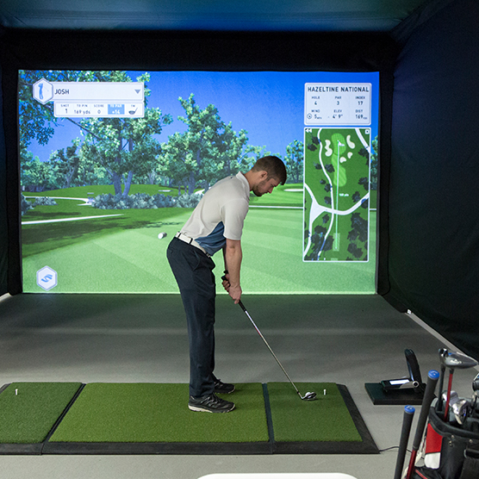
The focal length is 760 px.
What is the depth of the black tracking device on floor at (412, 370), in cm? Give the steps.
Edges: (407, 348), (407, 389)
True size ≈ 24.6 cm
Size in pixels = 389 - 348 = 41 px
Depth = focal length · true size / size in pixels = 760 · 24.6 / 41 = 456.0 cm
